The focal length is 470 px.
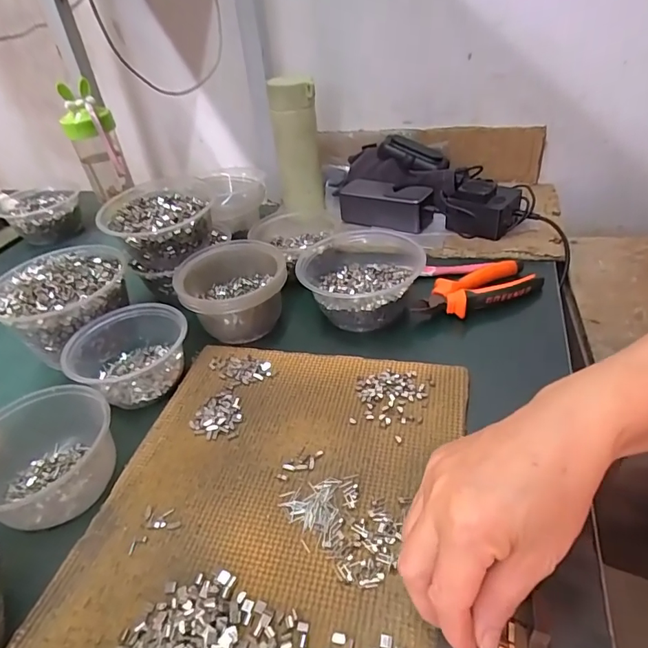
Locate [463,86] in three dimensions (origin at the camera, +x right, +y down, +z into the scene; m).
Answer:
(0.203, -0.347, 0.679)

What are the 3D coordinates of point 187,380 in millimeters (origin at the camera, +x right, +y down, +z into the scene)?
(-134, 56, 455)

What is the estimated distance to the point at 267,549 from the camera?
1.036ft

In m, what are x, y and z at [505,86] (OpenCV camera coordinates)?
(0.262, -0.343, 0.672)

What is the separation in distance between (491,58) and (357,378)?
1.586 ft

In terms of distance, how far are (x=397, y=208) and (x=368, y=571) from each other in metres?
0.462

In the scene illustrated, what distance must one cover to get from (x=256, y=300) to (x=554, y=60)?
50.7cm

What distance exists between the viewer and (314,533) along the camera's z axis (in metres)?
0.319

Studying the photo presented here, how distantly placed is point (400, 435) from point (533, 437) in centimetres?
14.8

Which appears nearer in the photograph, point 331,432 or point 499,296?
point 331,432

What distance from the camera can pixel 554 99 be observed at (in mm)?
680

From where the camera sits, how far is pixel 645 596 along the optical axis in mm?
396

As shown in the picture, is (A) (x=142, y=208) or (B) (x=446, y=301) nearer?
(B) (x=446, y=301)

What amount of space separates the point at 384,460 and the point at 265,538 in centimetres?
10.4

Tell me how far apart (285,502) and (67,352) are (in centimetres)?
26.0

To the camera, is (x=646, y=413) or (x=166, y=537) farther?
(x=166, y=537)

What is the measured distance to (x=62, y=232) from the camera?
778 millimetres

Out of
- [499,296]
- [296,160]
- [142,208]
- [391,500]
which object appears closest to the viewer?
[391,500]

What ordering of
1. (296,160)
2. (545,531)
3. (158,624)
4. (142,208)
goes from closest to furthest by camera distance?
(545,531)
(158,624)
(142,208)
(296,160)

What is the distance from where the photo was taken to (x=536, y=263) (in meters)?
0.553

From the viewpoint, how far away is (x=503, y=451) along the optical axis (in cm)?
23.9

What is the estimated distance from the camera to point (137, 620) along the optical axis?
0.956ft

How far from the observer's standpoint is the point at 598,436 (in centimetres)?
22.8
